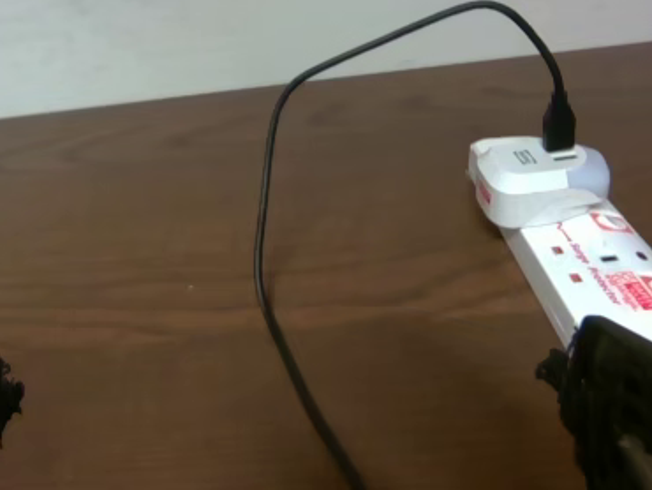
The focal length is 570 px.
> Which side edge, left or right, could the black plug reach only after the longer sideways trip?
left
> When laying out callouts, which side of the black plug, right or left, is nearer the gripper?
left
